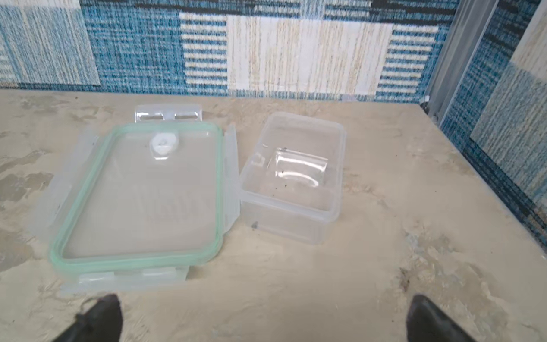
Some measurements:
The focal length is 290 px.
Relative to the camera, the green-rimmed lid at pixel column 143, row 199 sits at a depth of 29.2 centimetres.
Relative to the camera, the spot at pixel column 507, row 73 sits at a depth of 38.6 centimetres.
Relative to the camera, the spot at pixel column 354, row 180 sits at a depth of 33.8 centimetres.
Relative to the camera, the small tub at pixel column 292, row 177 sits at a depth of 33.2 centimetres.
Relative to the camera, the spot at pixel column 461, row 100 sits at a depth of 46.4 centimetres.
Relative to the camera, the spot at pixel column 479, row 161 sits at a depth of 44.0 centimetres.
